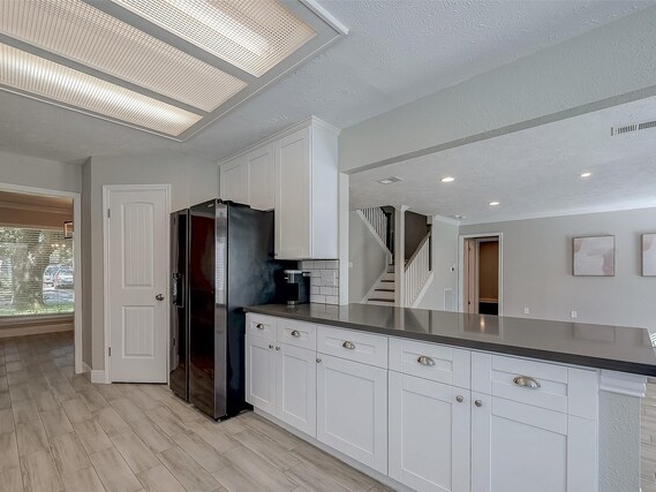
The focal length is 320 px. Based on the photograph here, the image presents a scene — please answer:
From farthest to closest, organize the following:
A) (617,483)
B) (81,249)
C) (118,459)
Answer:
(81,249) → (118,459) → (617,483)

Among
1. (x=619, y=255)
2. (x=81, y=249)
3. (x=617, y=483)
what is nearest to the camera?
(x=617, y=483)

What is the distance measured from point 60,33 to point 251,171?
67.0 inches

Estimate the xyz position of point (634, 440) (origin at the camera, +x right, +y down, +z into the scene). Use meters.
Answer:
(1.10, 0.70, 1.14)

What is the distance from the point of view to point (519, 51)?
171 cm

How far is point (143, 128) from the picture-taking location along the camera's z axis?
112 inches

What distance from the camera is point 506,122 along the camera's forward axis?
1.79 m

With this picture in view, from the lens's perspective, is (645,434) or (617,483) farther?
(645,434)

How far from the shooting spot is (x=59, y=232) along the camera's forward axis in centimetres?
648

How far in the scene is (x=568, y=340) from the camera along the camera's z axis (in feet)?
4.75

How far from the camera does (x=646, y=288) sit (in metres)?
5.15

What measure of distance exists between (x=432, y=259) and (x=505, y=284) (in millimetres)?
1711

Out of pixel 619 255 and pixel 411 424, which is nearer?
pixel 411 424

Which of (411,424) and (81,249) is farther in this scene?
(81,249)

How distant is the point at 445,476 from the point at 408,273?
4480mm

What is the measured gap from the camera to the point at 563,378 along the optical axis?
4.13 ft

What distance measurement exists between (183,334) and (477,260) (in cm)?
732

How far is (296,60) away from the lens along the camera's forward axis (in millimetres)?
1828

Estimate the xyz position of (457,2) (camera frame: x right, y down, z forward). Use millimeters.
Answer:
(572, -1074, 1414)

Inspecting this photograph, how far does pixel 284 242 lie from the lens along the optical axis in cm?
284

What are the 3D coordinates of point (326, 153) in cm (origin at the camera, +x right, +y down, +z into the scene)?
(-1, -78, 274)

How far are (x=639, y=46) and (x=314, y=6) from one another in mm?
1468

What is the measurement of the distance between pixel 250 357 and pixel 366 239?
4.37m
